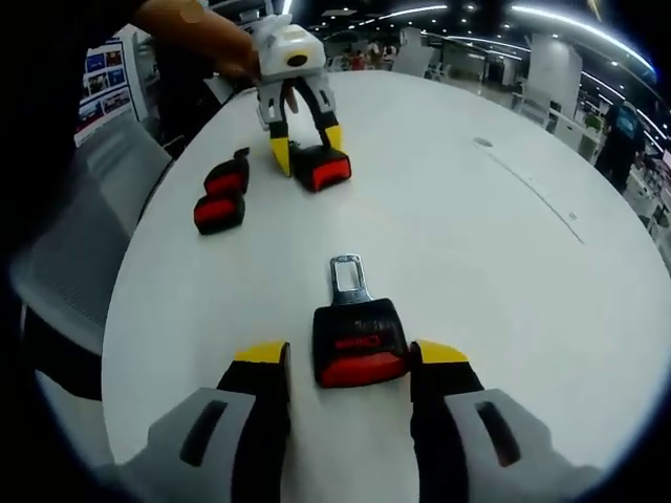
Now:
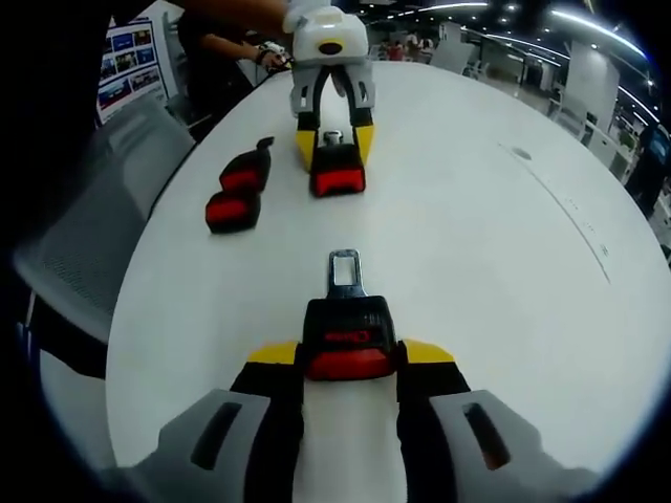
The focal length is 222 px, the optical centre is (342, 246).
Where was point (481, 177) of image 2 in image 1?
[448, 166]
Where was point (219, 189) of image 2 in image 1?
[204, 193]
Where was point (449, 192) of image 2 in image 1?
[419, 180]
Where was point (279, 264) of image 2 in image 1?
[270, 256]
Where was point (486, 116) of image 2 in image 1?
[449, 114]
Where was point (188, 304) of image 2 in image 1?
[181, 305]
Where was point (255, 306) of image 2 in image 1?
[251, 296]
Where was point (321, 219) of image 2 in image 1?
[304, 213]
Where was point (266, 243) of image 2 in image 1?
[255, 239]
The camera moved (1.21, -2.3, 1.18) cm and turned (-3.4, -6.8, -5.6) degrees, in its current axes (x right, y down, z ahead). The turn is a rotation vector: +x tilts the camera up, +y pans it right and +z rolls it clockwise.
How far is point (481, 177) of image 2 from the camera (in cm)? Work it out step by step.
Same point in image 1: (448, 166)
Lens distortion: too large to triangulate
Depth ≈ 22.8 cm
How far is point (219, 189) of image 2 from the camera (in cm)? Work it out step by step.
Same point in image 1: (204, 193)
Lens distortion: too large to triangulate
Depth ≈ 26.5 cm
